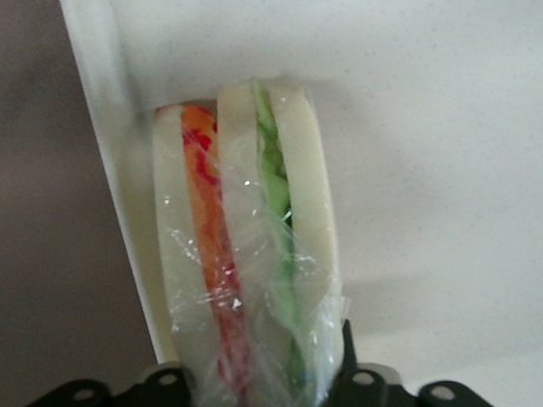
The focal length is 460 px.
- the point at 49,170 depth from viewpoint: 17 centimetres
- lens-to-point at 345,399 distance: 11 centimetres
- Distance (the point at 49,170, the point at 345,399): 13 centimetres
- depth reading for the point at 206,41: 14 centimetres
- the point at 63,59 z distance from camera: 15 centimetres
- measured distance the point at 63,59 to the point at 54,160: 4 centimetres
- closer to camera (the point at 54,160 vs the point at 489,33): the point at 489,33
- the point at 497,129 camera range: 15 centimetres
